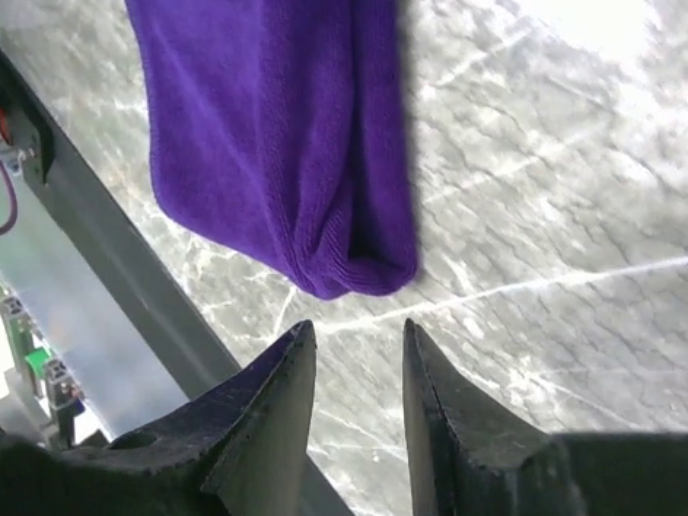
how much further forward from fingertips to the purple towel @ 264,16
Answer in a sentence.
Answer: The forward offset of the purple towel @ 264,16 from the gripper's fingertips along the gripper's axis is 101 millimeters.
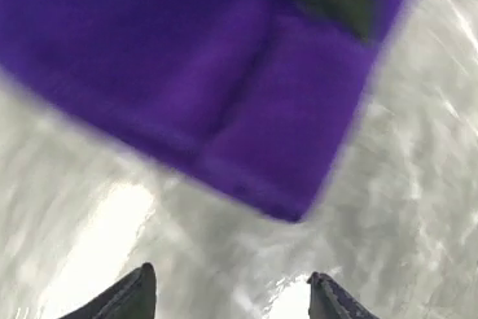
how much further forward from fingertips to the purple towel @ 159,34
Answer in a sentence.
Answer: The forward offset of the purple towel @ 159,34 from the gripper's fingertips along the gripper's axis is 164 millimeters.
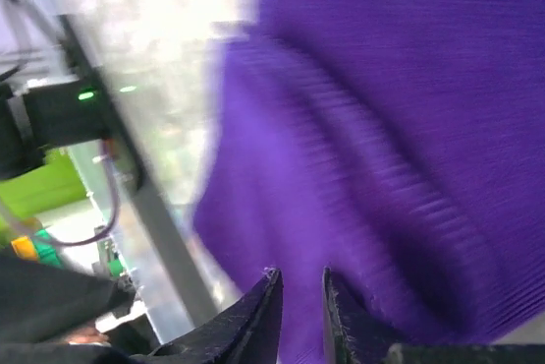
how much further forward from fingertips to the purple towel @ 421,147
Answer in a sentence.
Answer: The forward offset of the purple towel @ 421,147 from the gripper's fingertips along the gripper's axis is 9 millimeters.
